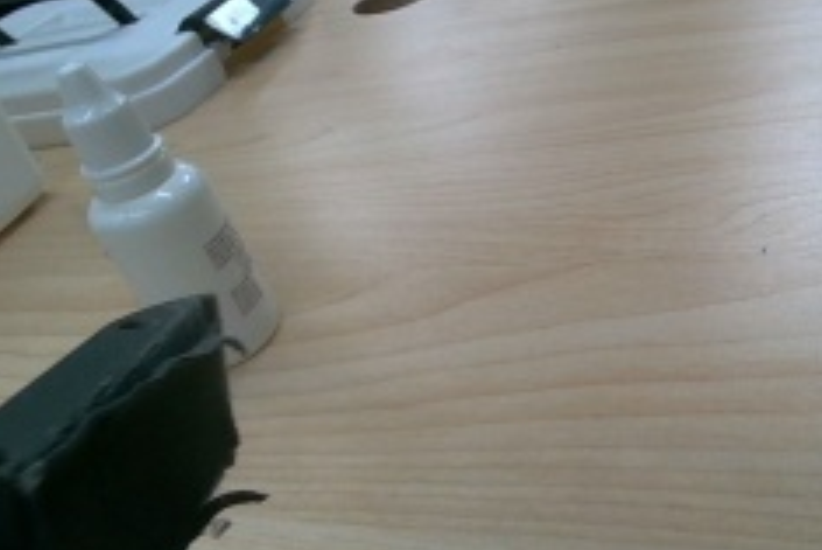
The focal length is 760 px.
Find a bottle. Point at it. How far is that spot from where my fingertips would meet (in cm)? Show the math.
Where the fingertips would meet: pixel (572, 341), depth ≈ 11.2 cm
Bottle: pixel (155, 215), depth ≈ 18.9 cm
Forward = object depth - fingertip depth = 18.9 - 11.2 = 7.7 cm
Right of the fingertips ≈ -9.8 cm
Down from the fingertips ≈ -2.6 cm
Total distance = √(forward² + right² + down²) = √(7.7² + (-9.8)² + (-2.6)²) = 12.7 cm
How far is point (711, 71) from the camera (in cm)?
29.2
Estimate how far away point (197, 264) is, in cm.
19.9
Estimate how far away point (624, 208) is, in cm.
23.3
